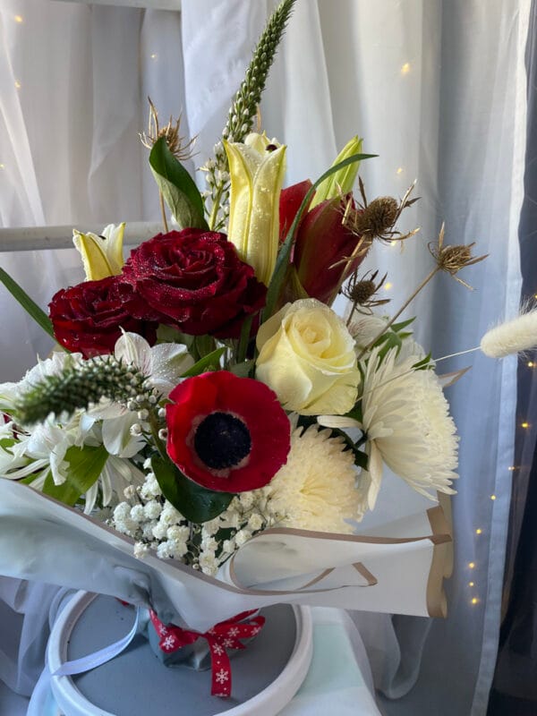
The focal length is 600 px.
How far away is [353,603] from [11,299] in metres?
0.69

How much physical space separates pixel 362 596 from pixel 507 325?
235 millimetres

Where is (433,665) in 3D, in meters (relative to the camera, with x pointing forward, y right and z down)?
(1.18, 0.32, 0.60)

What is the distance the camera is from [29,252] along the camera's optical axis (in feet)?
3.01

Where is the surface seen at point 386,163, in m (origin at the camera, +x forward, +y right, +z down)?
(0.93, 0.18, -0.30)

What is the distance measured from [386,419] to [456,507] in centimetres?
77

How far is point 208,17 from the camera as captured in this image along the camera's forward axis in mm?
830

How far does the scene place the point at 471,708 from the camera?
43.9 inches

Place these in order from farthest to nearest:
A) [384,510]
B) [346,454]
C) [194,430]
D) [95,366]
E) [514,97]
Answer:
[514,97] > [384,510] > [346,454] > [194,430] > [95,366]

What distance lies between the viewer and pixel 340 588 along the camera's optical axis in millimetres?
460

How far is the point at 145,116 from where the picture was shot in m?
0.99

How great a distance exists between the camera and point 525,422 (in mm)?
1042

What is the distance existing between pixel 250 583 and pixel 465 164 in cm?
81

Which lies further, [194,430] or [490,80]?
[490,80]

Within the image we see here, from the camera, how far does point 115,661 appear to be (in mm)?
584

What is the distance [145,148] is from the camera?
98 cm

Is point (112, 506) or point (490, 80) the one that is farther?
point (490, 80)

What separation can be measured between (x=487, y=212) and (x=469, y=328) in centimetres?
20

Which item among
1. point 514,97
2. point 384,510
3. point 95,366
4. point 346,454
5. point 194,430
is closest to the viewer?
point 95,366

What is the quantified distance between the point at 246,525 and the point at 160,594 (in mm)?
96

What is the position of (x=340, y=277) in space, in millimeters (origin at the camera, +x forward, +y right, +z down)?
(473, 57, -64)

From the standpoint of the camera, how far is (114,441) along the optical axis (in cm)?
41

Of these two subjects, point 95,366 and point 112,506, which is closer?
point 95,366
